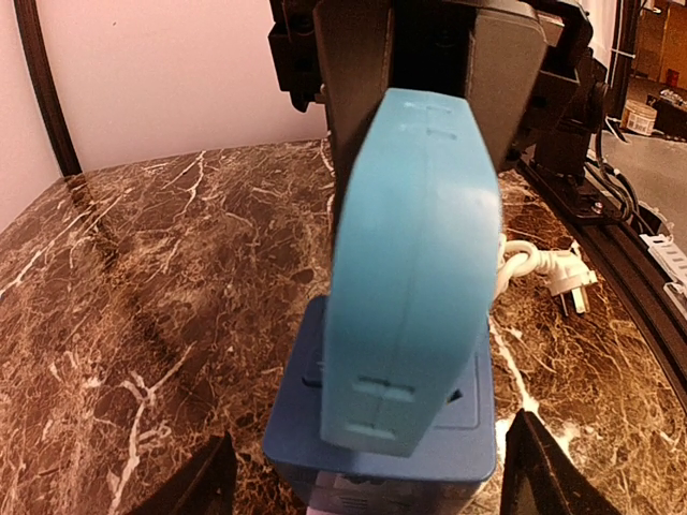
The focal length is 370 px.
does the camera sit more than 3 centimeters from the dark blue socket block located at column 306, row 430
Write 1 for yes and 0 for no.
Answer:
1
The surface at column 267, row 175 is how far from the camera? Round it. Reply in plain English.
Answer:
I'd estimate 41 centimeters.
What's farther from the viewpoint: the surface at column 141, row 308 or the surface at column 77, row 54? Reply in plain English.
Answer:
Farther: the surface at column 77, row 54
